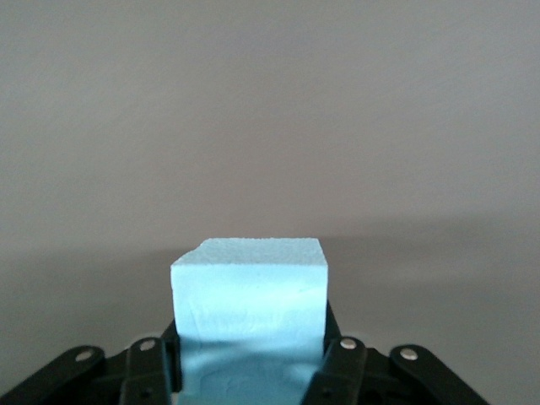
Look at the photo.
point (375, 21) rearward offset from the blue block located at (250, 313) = 12 cm
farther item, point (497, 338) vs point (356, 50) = point (497, 338)
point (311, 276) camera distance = 11 cm
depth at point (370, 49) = 24 cm
